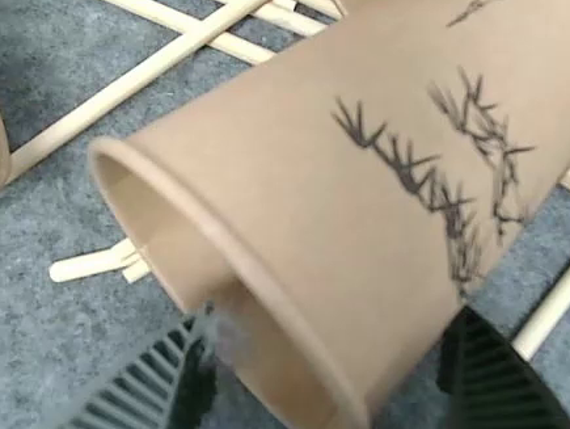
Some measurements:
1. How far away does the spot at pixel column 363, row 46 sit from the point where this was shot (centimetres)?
roughly 10.4 cm
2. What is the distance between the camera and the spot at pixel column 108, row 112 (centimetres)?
roughly 17.1 cm
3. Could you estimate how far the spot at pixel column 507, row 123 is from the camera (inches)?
roughly 4.2 in
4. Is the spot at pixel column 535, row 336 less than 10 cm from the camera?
no
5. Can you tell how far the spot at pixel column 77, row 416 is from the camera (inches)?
roughly 3.6 in
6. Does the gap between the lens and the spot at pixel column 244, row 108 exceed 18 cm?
no
